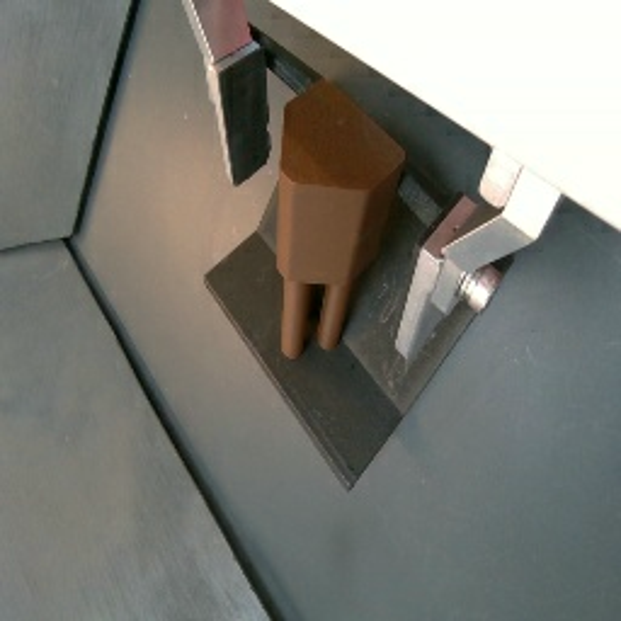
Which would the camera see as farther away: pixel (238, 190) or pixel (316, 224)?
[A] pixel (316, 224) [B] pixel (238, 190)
[B]
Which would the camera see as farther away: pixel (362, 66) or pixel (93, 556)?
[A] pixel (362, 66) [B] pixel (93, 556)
[B]
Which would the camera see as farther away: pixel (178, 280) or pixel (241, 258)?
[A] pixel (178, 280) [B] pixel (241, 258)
[A]
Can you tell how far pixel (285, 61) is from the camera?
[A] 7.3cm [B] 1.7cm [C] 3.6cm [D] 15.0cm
[D]
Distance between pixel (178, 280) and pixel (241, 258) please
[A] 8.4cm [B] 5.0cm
[A]
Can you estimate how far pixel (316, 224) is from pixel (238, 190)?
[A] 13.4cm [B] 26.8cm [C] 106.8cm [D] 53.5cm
[A]
